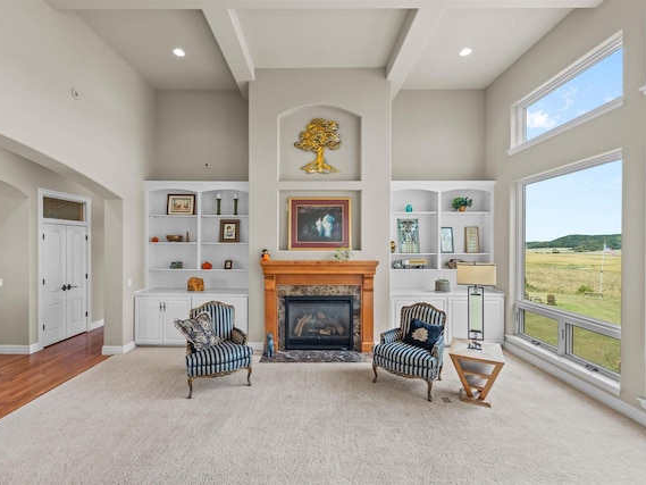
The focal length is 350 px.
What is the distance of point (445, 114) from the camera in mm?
6265

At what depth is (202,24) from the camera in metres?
4.23

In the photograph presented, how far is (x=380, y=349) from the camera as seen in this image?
4.12 meters

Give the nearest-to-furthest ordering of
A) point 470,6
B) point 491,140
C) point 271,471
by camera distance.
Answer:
point 271,471
point 470,6
point 491,140

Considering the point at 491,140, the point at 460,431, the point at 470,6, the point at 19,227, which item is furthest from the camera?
the point at 491,140

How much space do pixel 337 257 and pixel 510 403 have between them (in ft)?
8.93

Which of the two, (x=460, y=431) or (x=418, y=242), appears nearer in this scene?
(x=460, y=431)

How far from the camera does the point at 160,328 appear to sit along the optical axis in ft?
17.7

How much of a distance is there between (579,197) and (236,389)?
4.64m

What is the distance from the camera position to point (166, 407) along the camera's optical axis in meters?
3.46

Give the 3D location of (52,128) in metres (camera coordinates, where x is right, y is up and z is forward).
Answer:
(-2.95, 1.24, 3.70)

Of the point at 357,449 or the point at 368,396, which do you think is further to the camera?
the point at 368,396

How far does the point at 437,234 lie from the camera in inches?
233

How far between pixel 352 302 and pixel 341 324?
38 cm

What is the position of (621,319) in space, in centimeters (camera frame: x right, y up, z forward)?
(298, -77, 357)

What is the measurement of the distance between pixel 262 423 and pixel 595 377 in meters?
3.52

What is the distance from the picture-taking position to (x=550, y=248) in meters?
4.81

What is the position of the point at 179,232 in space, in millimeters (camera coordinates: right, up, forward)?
(-2518, 178, 6024)

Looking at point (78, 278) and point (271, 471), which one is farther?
point (78, 278)

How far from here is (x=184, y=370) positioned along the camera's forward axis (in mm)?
4475

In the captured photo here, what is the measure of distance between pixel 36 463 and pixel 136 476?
83cm

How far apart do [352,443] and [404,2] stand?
13.9ft

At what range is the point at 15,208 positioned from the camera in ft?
16.8
